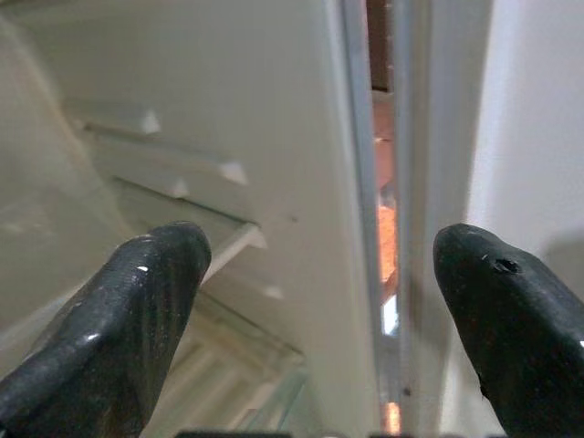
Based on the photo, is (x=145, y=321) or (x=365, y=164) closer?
(x=145, y=321)

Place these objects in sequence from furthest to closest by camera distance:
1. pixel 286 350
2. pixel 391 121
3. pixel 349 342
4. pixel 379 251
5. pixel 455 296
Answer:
pixel 286 350 > pixel 349 342 > pixel 379 251 > pixel 391 121 > pixel 455 296

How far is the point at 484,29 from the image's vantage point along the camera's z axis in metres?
0.122

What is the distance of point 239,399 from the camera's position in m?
0.363

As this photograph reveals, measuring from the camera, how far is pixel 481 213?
17.6cm

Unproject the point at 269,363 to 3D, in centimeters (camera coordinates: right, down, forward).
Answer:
(-2.8, 15.2, 39.0)

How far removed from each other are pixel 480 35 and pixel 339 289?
18.8cm

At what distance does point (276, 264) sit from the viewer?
295 mm

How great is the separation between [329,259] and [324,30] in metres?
0.146

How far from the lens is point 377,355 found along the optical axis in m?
0.311

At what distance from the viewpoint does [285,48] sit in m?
0.168

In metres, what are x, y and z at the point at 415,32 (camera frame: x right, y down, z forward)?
(0.045, -0.071, 0.137)

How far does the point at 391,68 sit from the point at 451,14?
0.098 feet

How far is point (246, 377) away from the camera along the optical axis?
379 millimetres

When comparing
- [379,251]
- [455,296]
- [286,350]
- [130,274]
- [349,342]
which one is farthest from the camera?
[286,350]

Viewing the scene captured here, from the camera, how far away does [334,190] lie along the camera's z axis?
0.210 meters

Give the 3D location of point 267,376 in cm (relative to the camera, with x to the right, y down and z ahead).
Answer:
(-2.9, 16.1, 37.9)

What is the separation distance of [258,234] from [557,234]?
0.188 metres

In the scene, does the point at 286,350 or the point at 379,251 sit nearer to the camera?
the point at 379,251

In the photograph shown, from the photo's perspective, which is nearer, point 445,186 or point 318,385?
point 445,186

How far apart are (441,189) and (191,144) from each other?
0.171m

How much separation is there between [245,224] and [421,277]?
0.436 feet

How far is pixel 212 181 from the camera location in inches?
10.76
